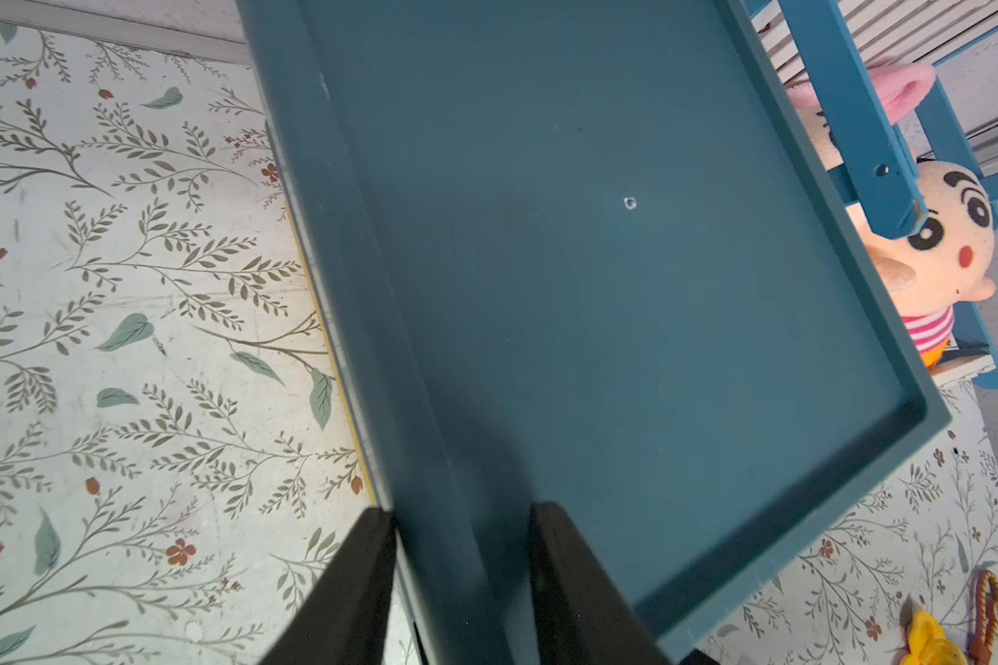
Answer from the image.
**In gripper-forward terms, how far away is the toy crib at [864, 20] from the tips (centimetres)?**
28.6 cm

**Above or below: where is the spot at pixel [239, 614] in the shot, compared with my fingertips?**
below

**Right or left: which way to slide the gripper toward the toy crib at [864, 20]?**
right

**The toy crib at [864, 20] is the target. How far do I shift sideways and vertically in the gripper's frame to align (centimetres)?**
right: 28.3 cm, up: 11.8 cm

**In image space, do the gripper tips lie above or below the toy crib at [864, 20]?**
below

